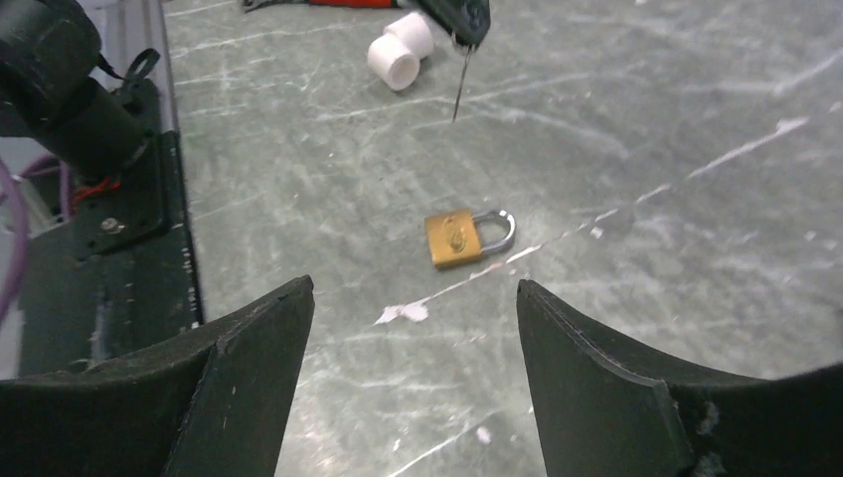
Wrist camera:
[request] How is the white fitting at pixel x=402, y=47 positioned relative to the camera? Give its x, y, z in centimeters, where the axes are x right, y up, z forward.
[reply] (-2.2, 15.4, 35.1)
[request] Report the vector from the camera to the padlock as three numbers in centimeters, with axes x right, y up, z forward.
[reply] (1.8, -0.8, 27.1)
